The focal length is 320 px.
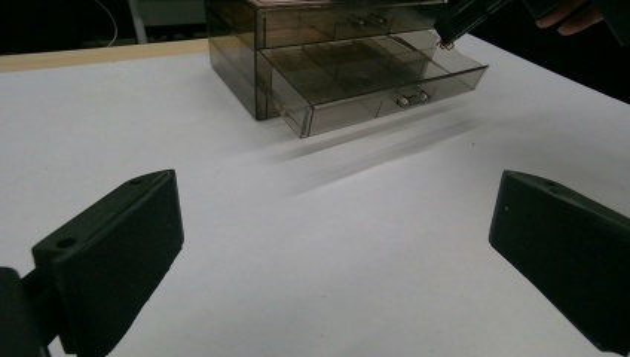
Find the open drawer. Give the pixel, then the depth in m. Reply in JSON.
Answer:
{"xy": [372, 73], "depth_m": 0.350}

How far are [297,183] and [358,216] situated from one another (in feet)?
0.18

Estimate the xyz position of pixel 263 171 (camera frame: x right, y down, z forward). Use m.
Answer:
(-0.042, -0.006, 0.266)

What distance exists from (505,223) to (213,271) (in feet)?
0.53

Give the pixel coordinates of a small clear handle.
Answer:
(415, 98)

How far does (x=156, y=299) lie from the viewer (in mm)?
179

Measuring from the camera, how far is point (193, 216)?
0.22 m

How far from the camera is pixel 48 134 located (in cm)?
26.8

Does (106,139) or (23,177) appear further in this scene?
(106,139)

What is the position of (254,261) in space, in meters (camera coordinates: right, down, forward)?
(-0.038, 0.052, 0.204)

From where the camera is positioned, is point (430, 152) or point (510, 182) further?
point (430, 152)

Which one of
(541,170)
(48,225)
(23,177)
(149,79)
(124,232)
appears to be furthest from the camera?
(149,79)

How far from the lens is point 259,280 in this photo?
195 mm

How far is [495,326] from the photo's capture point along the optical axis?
19.1 centimetres

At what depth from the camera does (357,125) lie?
33.3cm

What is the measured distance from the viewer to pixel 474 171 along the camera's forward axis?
0.987 ft

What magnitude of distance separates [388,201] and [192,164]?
0.16 meters

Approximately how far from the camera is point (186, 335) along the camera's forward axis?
0.547 feet

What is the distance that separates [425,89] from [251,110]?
0.554 ft
